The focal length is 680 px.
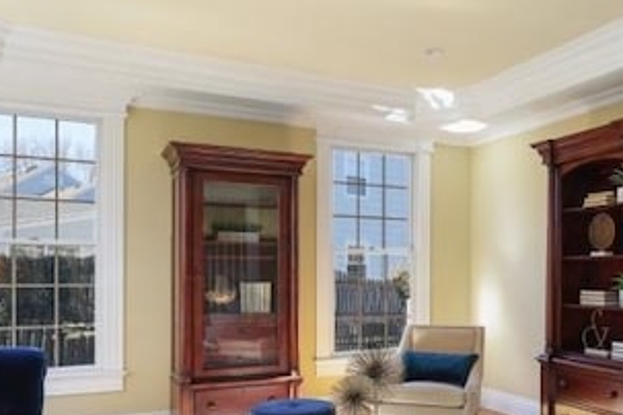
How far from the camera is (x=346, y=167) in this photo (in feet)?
20.0

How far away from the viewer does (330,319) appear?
588 cm

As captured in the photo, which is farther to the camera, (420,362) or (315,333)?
(315,333)

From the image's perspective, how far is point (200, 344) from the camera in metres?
5.08

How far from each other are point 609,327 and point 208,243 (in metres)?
3.01

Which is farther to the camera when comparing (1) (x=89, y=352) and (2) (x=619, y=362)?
(1) (x=89, y=352)

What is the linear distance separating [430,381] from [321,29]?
2448 millimetres

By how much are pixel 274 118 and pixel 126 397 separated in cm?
244

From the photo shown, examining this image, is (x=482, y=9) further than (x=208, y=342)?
No

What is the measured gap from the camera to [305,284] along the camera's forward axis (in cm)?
584

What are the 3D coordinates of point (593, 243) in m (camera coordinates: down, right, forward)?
(0.25, 2.02, 4.63)

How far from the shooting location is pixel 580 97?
192 inches

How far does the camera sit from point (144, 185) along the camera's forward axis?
5.47 m

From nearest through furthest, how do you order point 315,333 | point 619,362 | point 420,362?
point 619,362
point 420,362
point 315,333

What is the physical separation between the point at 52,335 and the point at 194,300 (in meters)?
1.03

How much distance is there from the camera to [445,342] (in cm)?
488

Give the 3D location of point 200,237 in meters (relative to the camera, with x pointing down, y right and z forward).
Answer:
(0.23, -0.77, 5.19)

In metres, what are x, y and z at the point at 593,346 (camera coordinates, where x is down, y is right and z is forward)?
(1.01, 2.05, 4.66)

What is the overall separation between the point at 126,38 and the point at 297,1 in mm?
1389

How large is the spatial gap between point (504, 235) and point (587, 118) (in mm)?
1331

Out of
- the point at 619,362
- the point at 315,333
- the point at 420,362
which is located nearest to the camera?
the point at 619,362

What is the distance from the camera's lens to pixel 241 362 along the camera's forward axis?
17.0ft

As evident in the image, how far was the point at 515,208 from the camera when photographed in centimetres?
577
